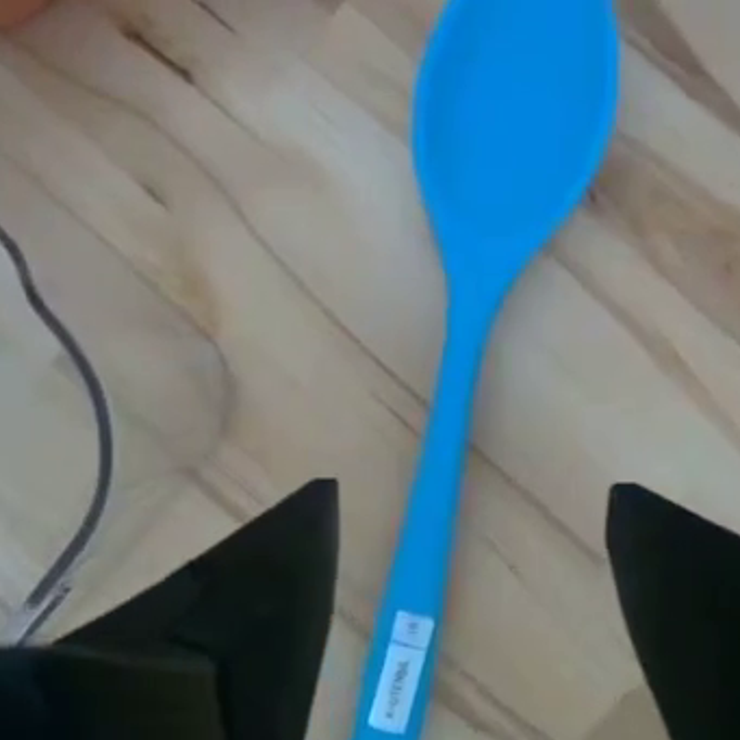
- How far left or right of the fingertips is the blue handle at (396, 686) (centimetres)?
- 1.5 centimetres to the left
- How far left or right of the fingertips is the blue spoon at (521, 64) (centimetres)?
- 2.2 centimetres to the right
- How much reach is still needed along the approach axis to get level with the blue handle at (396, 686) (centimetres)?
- 8.1 centimetres
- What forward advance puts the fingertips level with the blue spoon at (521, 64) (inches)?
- 5.1 inches
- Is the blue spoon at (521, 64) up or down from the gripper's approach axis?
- up
